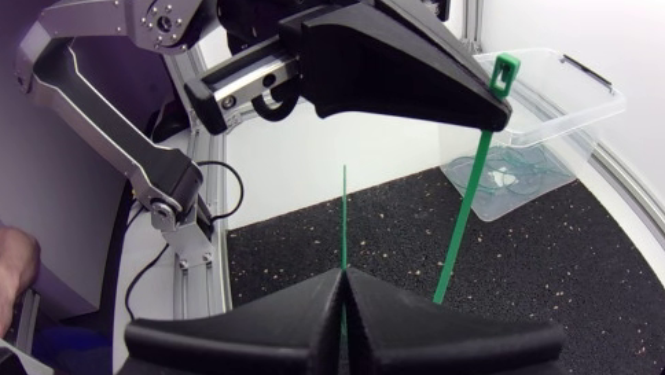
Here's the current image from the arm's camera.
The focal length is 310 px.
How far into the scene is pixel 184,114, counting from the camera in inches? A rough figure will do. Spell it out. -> Thirty inches.
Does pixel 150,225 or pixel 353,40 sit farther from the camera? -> Pixel 150,225.
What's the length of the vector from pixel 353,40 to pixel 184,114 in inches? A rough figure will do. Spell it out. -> Thirty-one inches.
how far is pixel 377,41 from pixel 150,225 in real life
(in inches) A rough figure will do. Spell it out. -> Twenty-two inches.
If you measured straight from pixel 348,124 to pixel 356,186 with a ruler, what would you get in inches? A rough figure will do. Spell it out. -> Seven inches.
